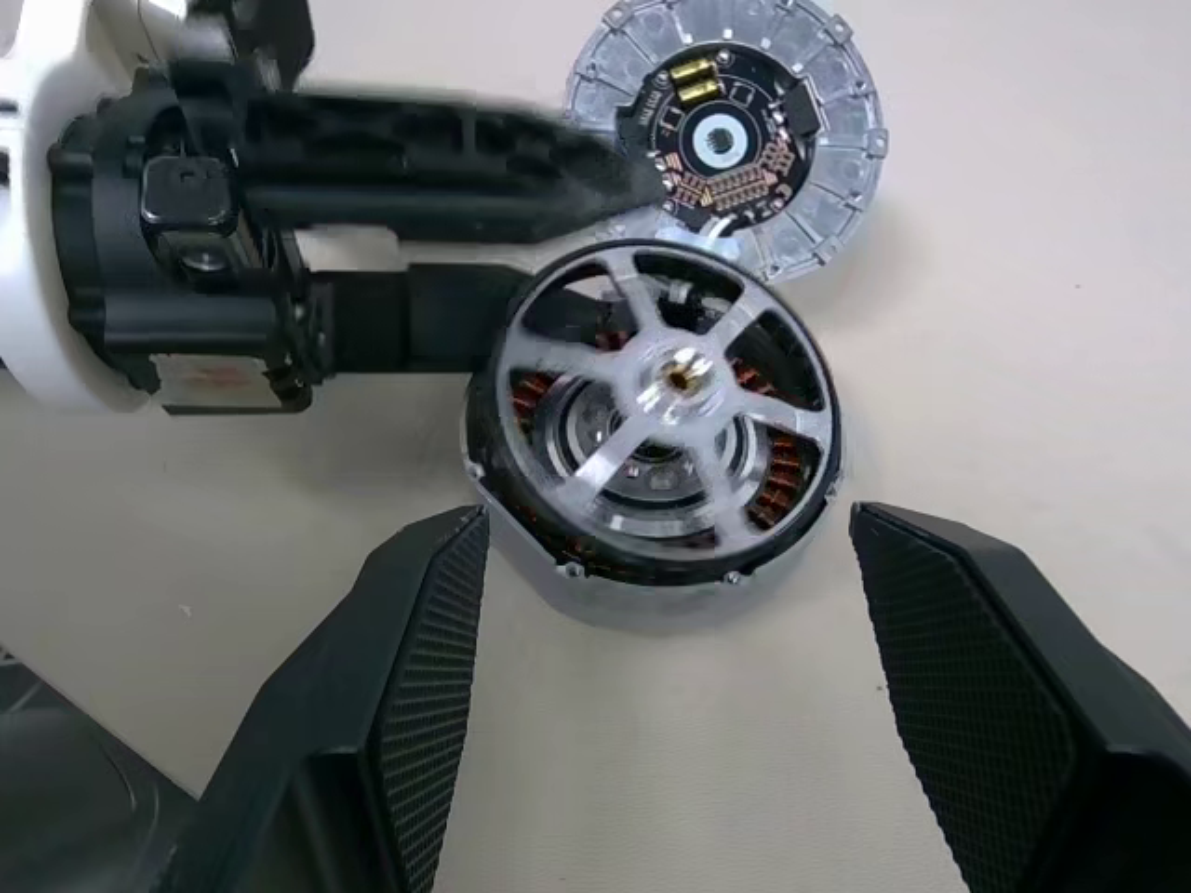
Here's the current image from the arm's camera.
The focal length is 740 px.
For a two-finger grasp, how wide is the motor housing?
Roughly 8.0 cm

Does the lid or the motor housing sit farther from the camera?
The lid

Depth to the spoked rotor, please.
Roughly 14.9 cm

